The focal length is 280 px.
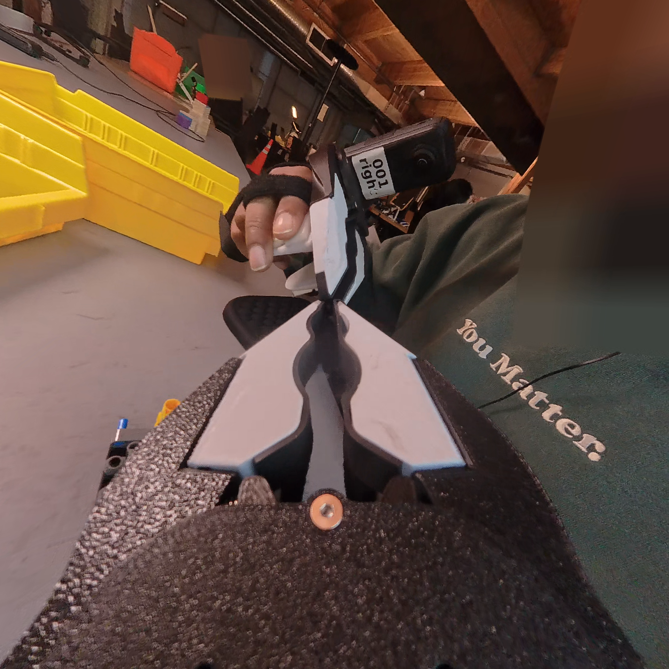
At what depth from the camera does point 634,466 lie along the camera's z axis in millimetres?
161

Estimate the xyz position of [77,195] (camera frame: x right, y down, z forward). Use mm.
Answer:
(-269, -145, 294)

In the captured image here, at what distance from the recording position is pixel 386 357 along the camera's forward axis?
0.320 ft

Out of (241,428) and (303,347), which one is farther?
(303,347)

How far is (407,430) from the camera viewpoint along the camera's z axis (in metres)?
0.072

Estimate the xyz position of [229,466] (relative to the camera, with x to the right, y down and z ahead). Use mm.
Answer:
(-24, 30, 64)

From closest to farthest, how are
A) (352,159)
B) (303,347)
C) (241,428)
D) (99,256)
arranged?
(241,428) → (303,347) → (352,159) → (99,256)

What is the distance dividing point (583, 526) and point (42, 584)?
28.1cm

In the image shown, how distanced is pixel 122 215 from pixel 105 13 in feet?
20.606

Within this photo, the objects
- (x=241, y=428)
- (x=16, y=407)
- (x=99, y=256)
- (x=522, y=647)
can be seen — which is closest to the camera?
(x=522, y=647)

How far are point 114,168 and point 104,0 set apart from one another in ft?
21.164

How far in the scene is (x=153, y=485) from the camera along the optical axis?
0.060m

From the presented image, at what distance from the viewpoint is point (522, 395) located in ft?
0.689

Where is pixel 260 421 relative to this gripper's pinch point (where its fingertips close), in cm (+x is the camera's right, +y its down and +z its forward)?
(-2.0, 3.7, -7.8)

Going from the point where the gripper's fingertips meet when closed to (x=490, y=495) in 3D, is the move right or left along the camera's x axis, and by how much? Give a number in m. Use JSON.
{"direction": "right", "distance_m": 0.033}

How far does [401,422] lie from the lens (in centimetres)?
7.4

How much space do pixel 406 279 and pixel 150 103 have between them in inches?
44.46

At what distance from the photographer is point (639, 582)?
0.477ft

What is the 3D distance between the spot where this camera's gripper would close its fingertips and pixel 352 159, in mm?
165

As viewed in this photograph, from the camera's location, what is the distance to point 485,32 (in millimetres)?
3269

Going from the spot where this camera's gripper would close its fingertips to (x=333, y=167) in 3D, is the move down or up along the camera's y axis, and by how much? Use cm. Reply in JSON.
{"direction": "up", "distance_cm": 9.8}

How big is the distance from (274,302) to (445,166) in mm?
269

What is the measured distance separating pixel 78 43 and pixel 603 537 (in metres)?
1.474

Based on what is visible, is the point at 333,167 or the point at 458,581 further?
the point at 333,167

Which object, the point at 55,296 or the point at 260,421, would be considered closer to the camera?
the point at 260,421

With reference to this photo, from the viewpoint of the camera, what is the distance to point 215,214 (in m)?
0.370

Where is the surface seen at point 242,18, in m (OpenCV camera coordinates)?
(-1.514, -5.194, 4.610)
